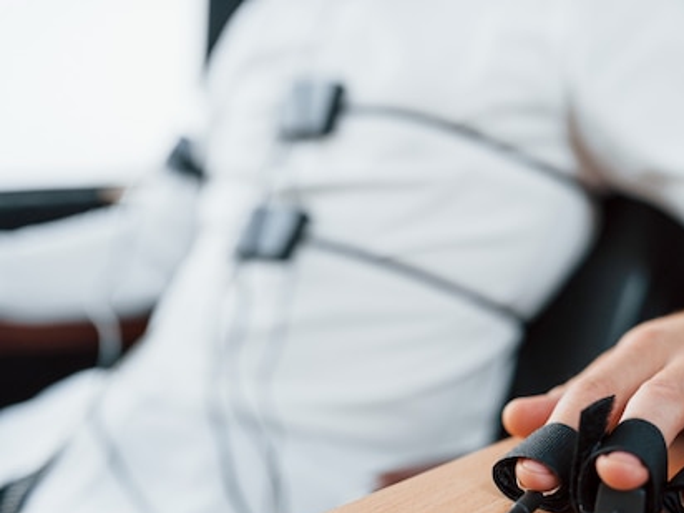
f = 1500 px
Judging by the image, how wide do you think the sensor clip on shirt at column 271, row 233 is? Round it. 6 cm
What's the depth to the black finger electrode at column 555, row 454? Round it. 59 cm
How far away from the viewer does the sensor clip on shirt at column 271, row 233 sit? Round it. 102 cm
what is distance between the sensor clip on shirt at column 271, row 233 and the black finger electrode at column 555, row 454
Round it. 48 cm
